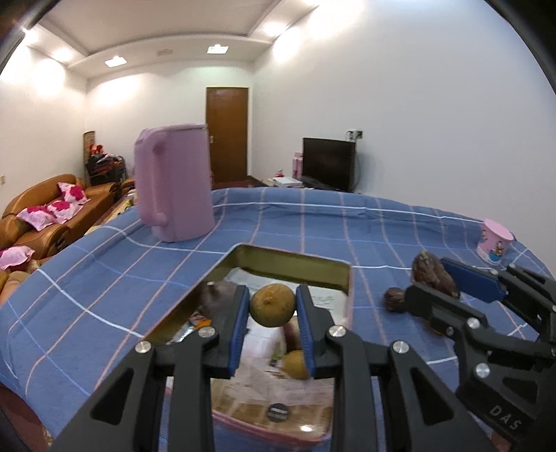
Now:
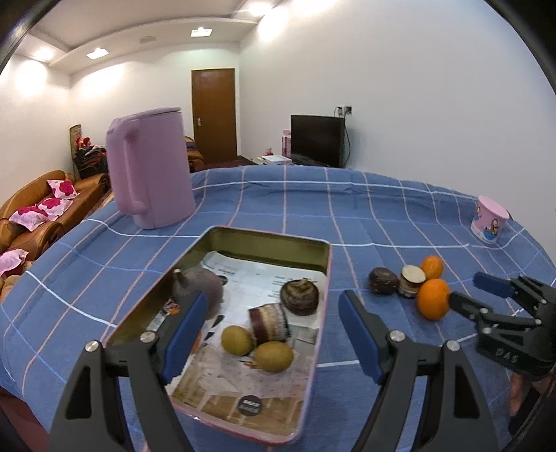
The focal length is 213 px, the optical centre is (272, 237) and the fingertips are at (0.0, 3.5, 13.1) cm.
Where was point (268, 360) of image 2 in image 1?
[297, 369]
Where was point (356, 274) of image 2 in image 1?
[371, 293]
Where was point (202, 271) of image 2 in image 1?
[230, 285]
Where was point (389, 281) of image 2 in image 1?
[402, 300]
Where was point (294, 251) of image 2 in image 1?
[315, 271]
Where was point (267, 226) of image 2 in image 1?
[287, 246]
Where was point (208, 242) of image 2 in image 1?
[234, 258]
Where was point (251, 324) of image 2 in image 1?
[278, 336]
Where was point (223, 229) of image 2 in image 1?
[247, 247]
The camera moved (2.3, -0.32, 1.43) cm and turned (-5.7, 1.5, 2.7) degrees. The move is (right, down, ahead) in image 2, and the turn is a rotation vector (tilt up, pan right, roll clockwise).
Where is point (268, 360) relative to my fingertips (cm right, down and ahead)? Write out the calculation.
Match in image 1: (297, 369)
Lens distortion: too large to triangulate
Depth by eye ≈ 13.8 cm
Right of the camera ≈ -0.3 cm
Down from the camera ≈ 9.0 cm
From the fingertips = (right, down, depth) - fingertips = (-0.3, 9.0, 13.8) - (0.0, 3.5, 13.1) = (-0.3, 5.5, 0.7) cm
If I closed now, would that point be between the fingertips? no
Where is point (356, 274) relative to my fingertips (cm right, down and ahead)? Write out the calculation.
Match in image 1: (371, 293)
Lens distortion: too large to triangulate
Depth by eye ≈ 24.7 cm
Right of the camera ≈ 10.4 cm
Down from the camera ≈ 4.6 cm
From the fingertips = (right, down, depth) - fingertips = (10.4, 4.6, 24.7) - (0.0, 3.5, 13.1) = (10.4, 1.1, 11.6) cm
If I closed now, would that point be between the fingertips? no
